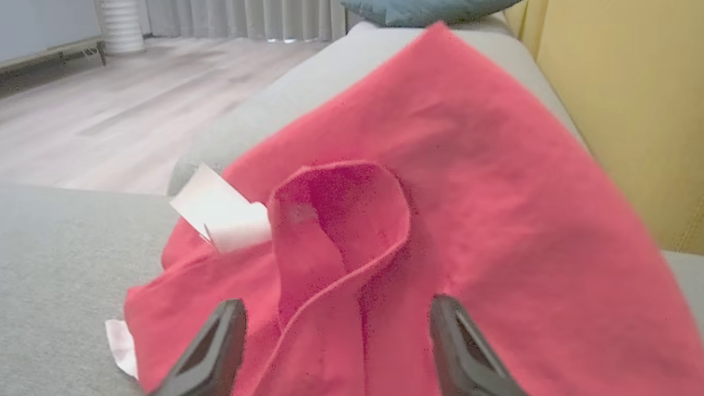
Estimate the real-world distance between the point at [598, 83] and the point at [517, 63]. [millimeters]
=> 357 mm.
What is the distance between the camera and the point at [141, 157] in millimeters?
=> 1515 mm.
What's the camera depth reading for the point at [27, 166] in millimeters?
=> 1466 mm.
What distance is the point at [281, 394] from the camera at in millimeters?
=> 116 mm.
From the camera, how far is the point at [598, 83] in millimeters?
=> 746 mm.
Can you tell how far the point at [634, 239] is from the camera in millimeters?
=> 120 mm.
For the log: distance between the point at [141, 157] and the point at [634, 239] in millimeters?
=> 1599 mm.
